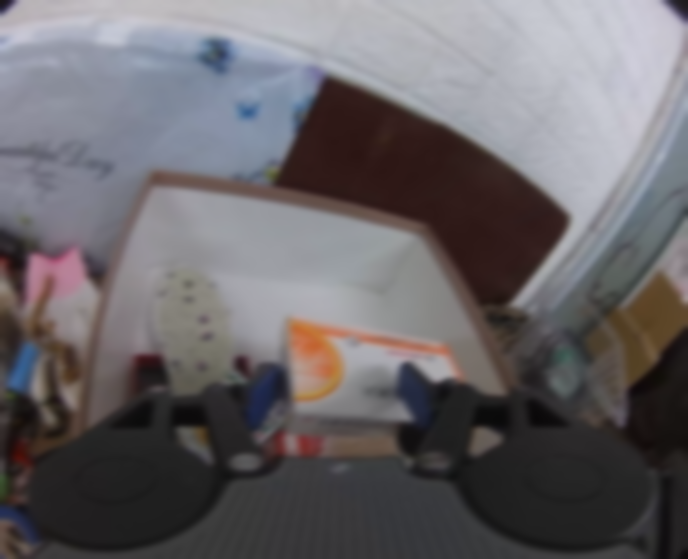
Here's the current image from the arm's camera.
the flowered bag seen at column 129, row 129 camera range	20 cm
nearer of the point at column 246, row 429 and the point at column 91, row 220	The point at column 246, row 429
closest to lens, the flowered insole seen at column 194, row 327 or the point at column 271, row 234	The flowered insole seen at column 194, row 327
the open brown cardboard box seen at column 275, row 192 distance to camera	28 cm
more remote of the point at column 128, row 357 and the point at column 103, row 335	The point at column 128, row 357
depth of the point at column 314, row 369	14 cm
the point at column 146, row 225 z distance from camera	24 cm
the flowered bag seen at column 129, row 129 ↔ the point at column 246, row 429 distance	26 cm
